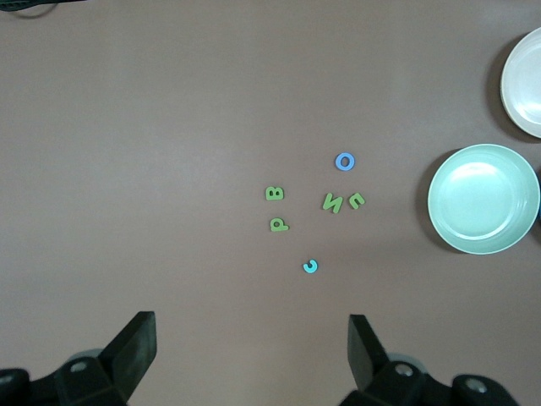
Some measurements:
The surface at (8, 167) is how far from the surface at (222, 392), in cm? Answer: 60.5
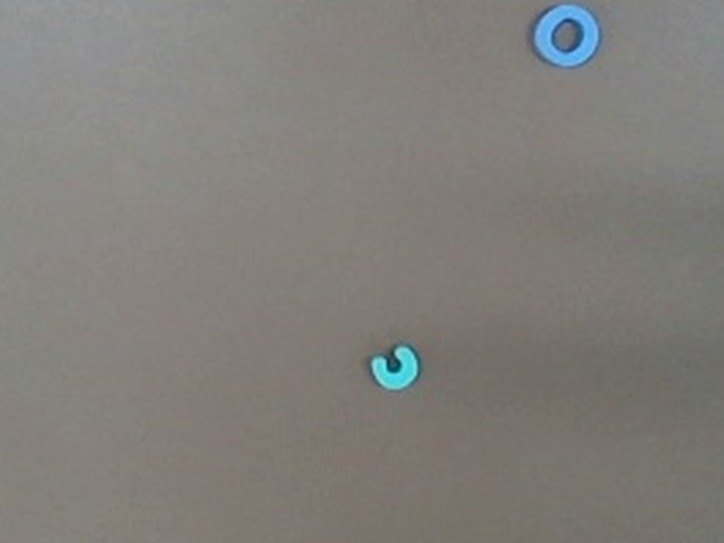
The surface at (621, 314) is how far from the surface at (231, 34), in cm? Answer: 26.8
